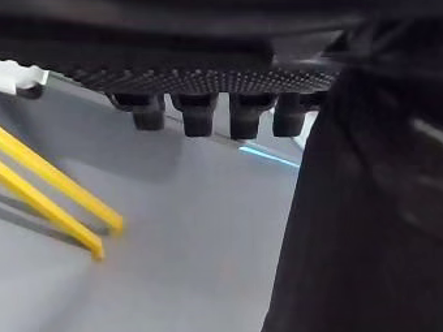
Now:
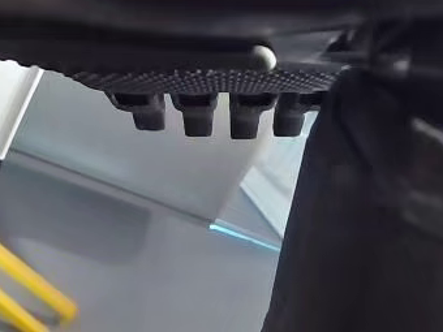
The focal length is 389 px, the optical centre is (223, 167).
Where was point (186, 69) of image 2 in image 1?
on the gripper
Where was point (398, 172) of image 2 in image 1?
on the gripper
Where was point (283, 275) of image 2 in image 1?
on the gripper
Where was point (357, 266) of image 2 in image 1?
on the gripper
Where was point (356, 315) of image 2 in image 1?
on the gripper
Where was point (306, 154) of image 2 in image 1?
on the gripper
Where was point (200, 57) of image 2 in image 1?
on the gripper
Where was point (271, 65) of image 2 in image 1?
on the gripper
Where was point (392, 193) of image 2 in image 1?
on the gripper
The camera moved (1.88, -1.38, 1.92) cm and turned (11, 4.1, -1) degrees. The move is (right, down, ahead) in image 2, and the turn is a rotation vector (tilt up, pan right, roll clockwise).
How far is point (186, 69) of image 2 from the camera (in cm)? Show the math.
In image 1: it moves with the camera, so can't triangulate
Depth ≈ 6.6 cm
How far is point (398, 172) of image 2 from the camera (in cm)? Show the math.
In image 1: it moves with the camera, so can't triangulate
Depth ≈ 5.2 cm
